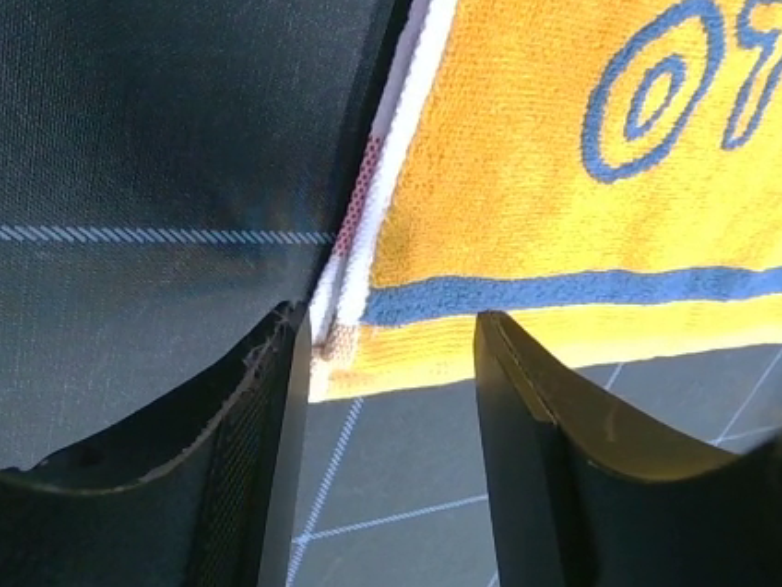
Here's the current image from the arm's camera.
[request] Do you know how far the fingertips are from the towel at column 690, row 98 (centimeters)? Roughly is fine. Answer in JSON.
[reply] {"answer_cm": 9}
